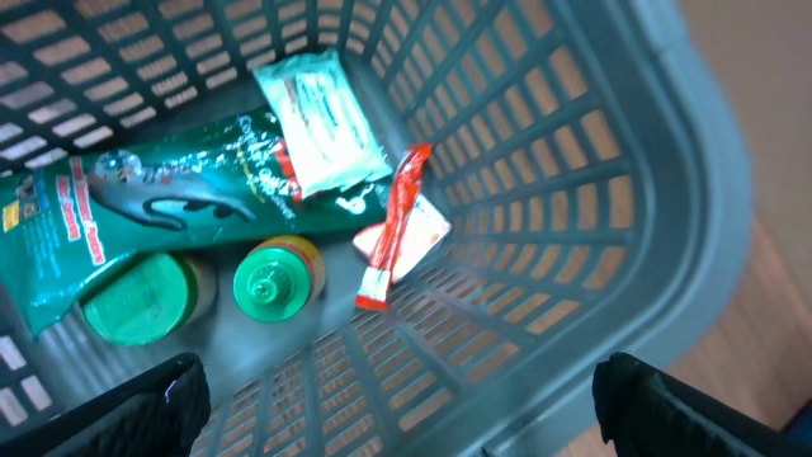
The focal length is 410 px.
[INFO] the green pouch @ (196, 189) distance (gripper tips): 28.4 centimetres
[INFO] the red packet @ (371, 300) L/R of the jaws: left
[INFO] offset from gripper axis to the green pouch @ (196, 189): left: 16.4 centimetres, down: 4.0 centimetres
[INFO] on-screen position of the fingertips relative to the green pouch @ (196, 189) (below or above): below
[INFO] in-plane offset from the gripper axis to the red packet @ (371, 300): left: 2.9 centimetres, down: 12.6 centimetres
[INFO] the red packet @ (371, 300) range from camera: 33.5 centimetres
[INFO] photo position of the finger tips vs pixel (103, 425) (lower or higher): higher
